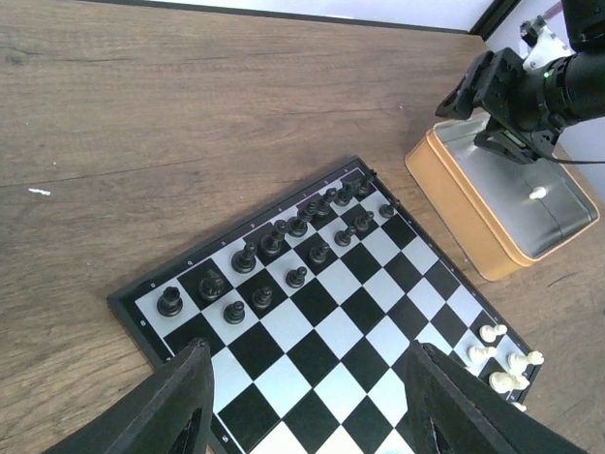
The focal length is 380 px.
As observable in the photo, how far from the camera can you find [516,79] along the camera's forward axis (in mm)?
352

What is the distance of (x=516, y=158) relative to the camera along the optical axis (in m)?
0.404

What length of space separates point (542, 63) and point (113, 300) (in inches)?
17.34

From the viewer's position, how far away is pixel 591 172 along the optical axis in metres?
0.632

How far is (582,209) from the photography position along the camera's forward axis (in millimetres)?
477

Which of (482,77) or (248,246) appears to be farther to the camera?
(482,77)

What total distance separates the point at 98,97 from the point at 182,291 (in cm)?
21.4

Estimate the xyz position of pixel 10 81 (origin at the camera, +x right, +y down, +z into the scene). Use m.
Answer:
(-0.257, -0.128, 0.334)

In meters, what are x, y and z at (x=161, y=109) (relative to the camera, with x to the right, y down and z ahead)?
(-0.140, -0.116, 0.375)

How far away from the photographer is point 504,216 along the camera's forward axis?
475 millimetres

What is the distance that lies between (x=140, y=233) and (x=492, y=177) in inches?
17.27

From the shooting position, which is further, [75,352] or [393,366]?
[393,366]

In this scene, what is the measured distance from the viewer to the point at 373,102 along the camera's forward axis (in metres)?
0.500

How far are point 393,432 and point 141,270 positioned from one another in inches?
9.06

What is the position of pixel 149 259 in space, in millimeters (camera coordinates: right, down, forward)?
(-121, 26, 301)

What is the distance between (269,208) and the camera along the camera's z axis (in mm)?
343

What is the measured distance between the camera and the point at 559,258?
1.576 ft

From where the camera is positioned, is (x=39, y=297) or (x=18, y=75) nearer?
(x=39, y=297)

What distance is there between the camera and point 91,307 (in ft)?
0.890

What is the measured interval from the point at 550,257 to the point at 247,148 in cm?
40.1

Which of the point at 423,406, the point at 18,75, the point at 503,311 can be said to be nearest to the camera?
the point at 423,406

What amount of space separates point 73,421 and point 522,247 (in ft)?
1.555

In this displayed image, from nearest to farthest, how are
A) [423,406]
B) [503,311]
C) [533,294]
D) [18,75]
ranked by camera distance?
[423,406] → [18,75] → [503,311] → [533,294]
